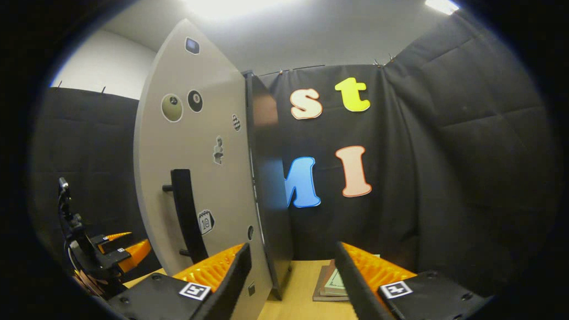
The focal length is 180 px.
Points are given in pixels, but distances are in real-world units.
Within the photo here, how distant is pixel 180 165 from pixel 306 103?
90.2 cm

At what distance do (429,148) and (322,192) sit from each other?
0.594 m

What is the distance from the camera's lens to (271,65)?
1149mm

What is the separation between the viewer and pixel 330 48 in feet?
3.455

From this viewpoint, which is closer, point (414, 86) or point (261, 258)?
point (261, 258)

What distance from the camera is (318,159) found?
906mm

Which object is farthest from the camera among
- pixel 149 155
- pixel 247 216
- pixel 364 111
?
pixel 364 111

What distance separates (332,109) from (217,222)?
894mm

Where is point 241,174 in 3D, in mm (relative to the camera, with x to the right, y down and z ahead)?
(-104, 37, 403)

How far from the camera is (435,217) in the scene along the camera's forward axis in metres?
0.512

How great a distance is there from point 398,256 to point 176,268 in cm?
106.6

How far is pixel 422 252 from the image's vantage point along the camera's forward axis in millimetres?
525

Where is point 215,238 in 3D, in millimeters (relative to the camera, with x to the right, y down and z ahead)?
(-122, 152, 256)

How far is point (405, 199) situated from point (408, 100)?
1.907 feet

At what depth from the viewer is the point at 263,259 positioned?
1.408ft

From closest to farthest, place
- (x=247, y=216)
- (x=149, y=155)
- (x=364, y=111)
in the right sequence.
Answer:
(x=149, y=155), (x=247, y=216), (x=364, y=111)

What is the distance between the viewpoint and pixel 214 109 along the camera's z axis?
320 mm

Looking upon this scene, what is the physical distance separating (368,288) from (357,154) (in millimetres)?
872

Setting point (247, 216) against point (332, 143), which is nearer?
point (247, 216)

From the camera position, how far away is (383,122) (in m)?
0.837

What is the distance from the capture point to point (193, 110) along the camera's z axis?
25.6 cm

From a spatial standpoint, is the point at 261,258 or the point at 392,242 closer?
the point at 261,258

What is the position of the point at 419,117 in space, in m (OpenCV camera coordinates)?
(0.641, -0.245, 0.628)
